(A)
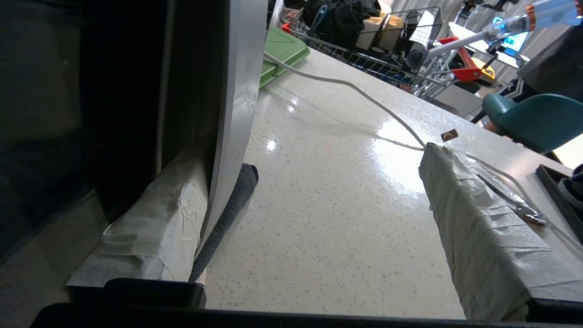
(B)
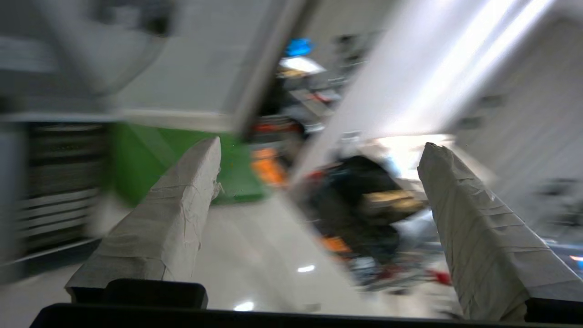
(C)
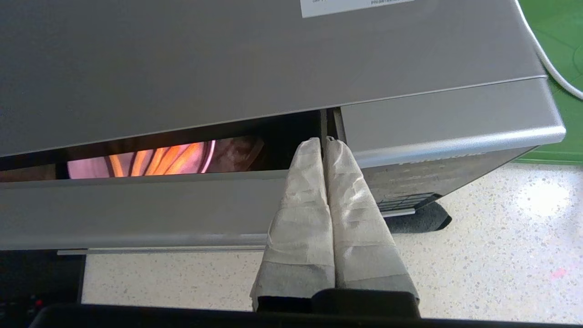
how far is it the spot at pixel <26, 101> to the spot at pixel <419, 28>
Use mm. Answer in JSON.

{"estimate_mm": 234}

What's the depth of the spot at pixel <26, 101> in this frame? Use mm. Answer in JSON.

{"estimate_mm": 179}

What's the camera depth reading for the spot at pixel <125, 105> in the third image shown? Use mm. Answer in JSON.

{"estimate_mm": 166}

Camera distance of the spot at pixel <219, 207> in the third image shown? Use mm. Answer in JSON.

{"estimate_mm": 148}

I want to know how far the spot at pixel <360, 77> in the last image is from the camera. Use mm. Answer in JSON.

{"estimate_mm": 144}

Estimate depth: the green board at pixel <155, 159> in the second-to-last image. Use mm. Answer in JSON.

{"estimate_mm": 703}

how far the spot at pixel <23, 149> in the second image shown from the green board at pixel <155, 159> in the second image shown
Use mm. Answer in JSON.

{"estimate_mm": 395}

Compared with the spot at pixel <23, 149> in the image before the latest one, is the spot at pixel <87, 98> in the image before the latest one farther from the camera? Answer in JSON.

{"estimate": true}

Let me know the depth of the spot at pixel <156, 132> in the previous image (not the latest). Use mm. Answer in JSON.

{"estimate_mm": 759}

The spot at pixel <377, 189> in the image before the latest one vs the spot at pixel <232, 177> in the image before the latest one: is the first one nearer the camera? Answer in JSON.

{"estimate": false}

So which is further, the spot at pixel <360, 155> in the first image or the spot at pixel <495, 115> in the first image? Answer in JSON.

{"estimate": "spot at pixel <495, 115> in the first image"}

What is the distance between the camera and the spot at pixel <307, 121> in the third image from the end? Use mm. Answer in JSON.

{"estimate_mm": 480}

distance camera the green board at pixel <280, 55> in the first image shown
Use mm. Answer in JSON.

{"estimate_mm": 549}

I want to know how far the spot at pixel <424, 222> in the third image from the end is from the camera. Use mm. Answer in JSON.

{"estimate_mm": 393}

